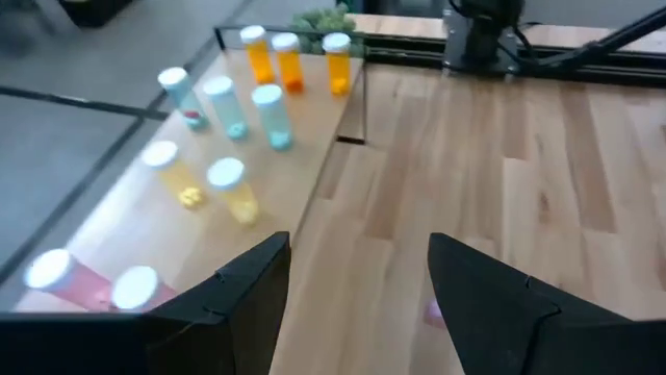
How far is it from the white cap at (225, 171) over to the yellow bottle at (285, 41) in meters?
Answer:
0.177 m.
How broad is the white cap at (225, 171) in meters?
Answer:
0.026 m.
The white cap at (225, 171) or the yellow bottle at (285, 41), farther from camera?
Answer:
The yellow bottle.
